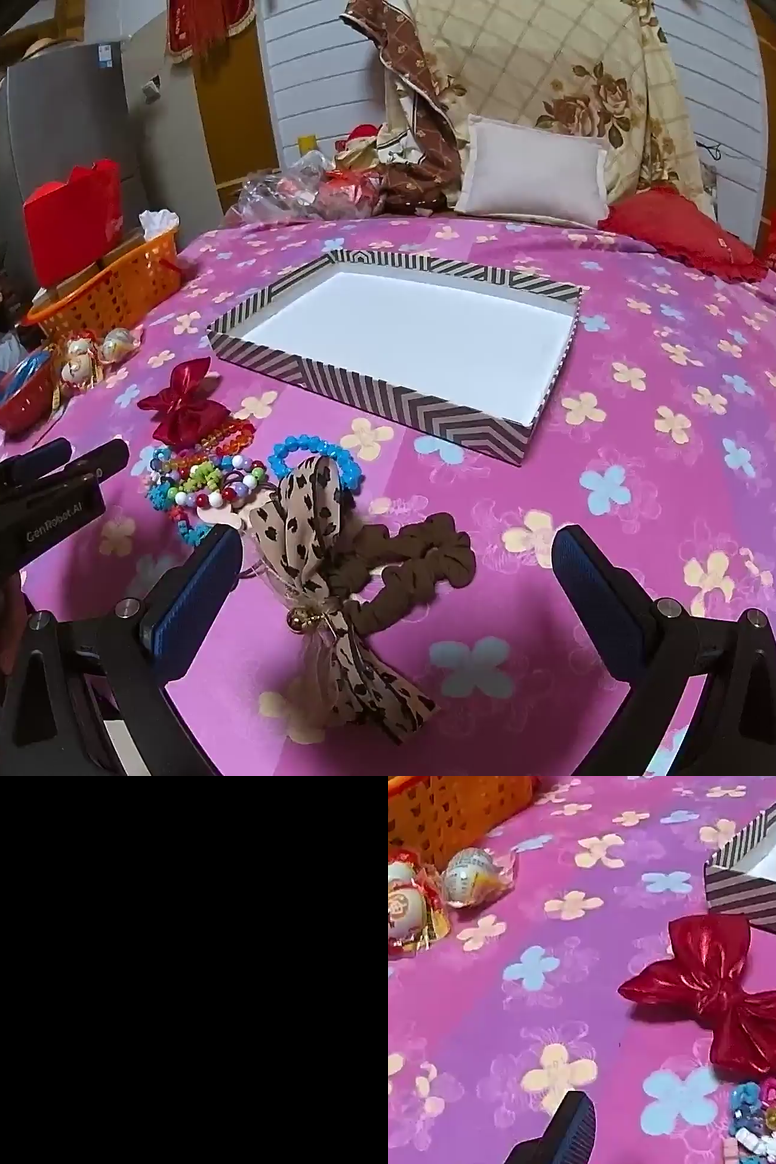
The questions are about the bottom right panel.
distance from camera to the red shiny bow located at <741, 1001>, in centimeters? 20.3
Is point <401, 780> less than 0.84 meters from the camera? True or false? true
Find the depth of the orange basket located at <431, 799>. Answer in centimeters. 40.3
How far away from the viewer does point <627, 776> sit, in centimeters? 54.3
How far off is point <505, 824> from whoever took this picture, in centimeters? 51.5
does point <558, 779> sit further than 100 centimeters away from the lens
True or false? false
